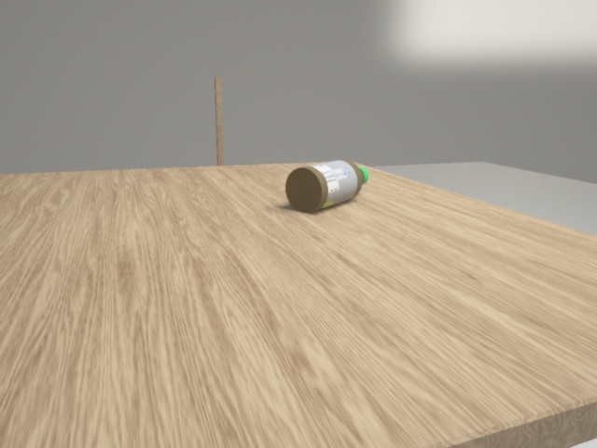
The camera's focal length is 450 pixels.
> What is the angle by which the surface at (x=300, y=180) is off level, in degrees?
90 deg
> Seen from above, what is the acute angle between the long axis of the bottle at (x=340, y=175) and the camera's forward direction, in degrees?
37 deg
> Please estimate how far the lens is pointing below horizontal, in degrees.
16 deg
